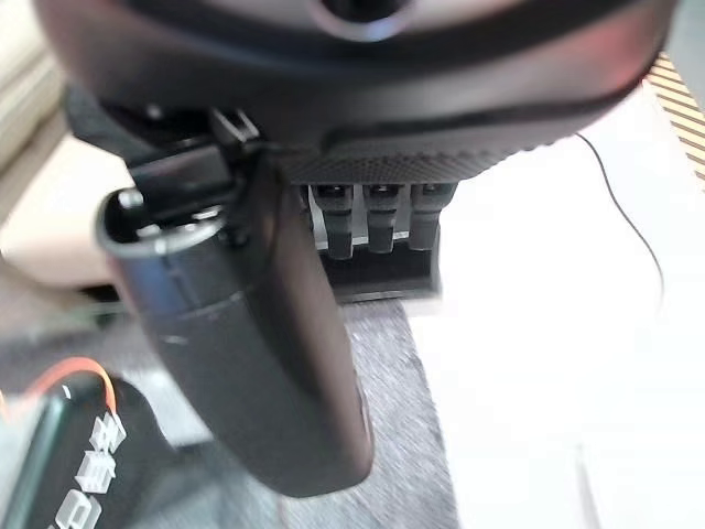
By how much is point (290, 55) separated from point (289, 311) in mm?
41

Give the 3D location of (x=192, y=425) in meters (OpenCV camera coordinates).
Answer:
(-0.147, 0.140, 0.308)

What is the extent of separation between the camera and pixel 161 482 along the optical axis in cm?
28.9

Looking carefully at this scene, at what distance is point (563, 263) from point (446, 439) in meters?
0.441

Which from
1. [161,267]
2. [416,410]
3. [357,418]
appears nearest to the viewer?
[161,267]

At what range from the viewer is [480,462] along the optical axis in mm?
545

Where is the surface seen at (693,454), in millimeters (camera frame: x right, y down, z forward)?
(518, 273, 492)

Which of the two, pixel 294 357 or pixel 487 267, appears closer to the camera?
pixel 294 357

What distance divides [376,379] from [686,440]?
1.615ft

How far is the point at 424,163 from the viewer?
74 mm

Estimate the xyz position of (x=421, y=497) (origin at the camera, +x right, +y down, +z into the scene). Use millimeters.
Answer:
(111, 354, 527)

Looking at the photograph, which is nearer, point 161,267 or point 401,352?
point 161,267

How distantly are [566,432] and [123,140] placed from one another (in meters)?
0.687

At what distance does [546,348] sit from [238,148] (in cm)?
70.3

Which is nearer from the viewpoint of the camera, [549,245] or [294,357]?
[294,357]

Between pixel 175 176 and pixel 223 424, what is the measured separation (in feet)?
0.181

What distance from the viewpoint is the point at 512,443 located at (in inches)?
21.69

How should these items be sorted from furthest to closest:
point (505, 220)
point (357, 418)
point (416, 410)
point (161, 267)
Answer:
1. point (505, 220)
2. point (416, 410)
3. point (357, 418)
4. point (161, 267)

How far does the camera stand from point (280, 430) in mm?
80

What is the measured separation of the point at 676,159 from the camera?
0.780 m

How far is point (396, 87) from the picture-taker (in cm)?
4.7

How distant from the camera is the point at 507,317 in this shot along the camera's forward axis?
0.669 metres

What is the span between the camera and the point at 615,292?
0.654m
